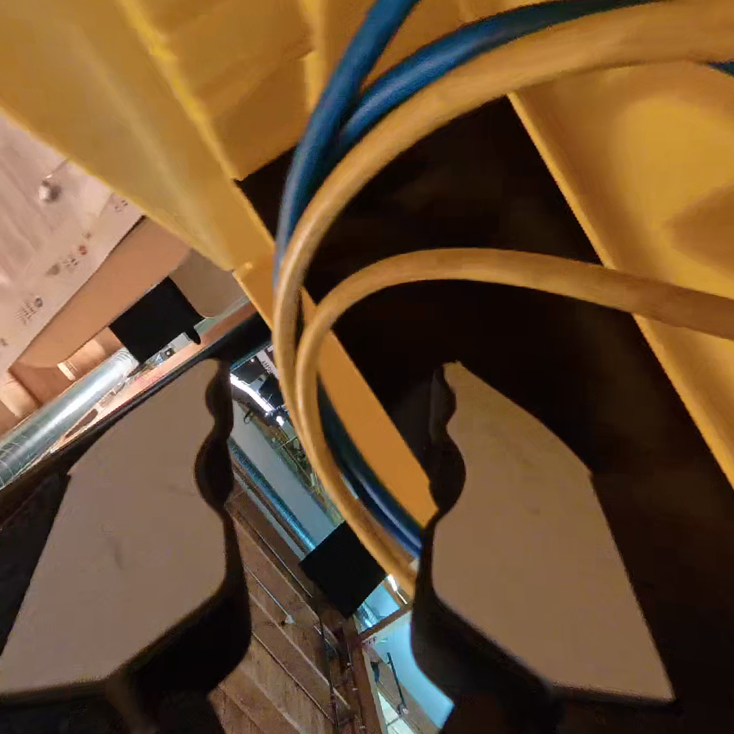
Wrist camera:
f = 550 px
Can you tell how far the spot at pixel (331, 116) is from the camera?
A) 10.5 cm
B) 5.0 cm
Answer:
A) 10.5 cm
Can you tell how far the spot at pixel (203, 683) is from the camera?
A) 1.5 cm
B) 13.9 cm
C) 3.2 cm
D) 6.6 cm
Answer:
D) 6.6 cm
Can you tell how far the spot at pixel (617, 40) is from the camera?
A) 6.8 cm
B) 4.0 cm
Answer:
A) 6.8 cm
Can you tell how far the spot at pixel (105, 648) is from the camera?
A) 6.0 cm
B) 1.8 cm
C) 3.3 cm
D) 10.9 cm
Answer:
A) 6.0 cm
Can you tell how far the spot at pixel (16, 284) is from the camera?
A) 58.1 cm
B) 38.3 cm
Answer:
B) 38.3 cm
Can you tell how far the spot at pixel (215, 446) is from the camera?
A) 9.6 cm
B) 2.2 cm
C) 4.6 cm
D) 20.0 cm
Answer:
A) 9.6 cm
